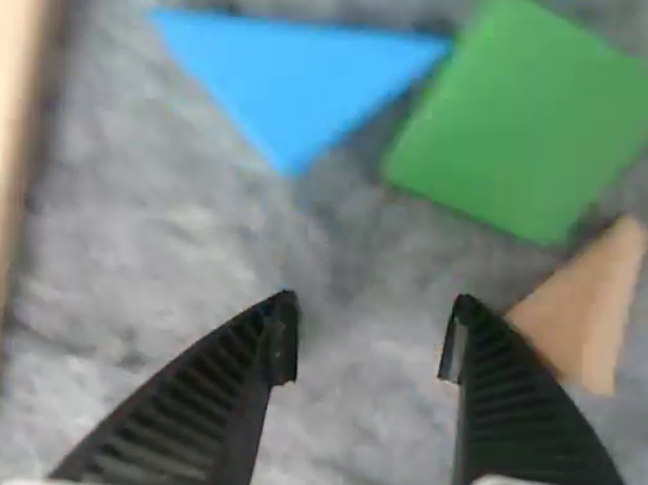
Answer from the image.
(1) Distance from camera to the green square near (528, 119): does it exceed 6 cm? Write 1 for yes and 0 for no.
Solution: 1
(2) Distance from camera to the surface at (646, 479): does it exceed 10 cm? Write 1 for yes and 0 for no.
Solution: 1
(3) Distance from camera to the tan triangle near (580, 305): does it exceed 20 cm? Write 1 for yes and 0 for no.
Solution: 0
